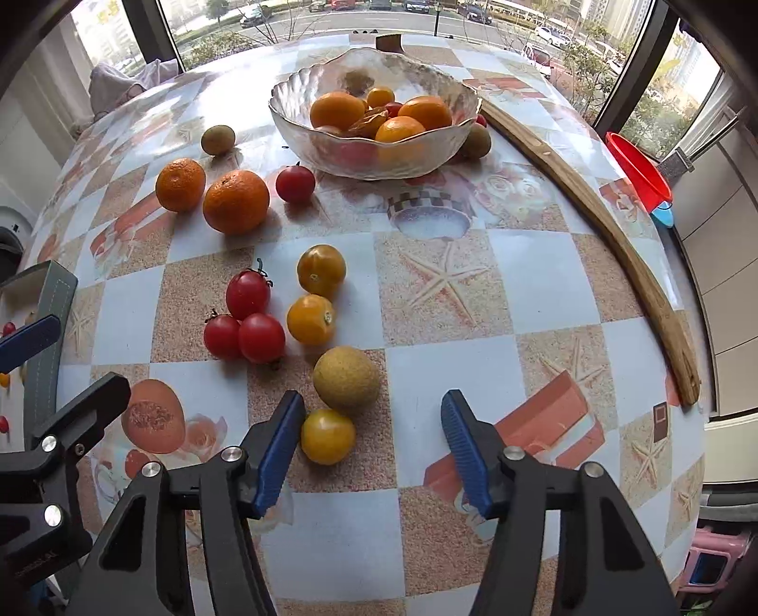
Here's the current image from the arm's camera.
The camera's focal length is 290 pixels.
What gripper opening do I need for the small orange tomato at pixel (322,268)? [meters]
0.022 m
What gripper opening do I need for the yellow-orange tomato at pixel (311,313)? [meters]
0.020 m
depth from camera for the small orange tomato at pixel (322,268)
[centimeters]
12.4 cm
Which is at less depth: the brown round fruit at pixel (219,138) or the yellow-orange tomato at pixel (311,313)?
the yellow-orange tomato
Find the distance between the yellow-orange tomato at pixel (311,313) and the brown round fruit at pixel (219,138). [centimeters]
16.8 cm
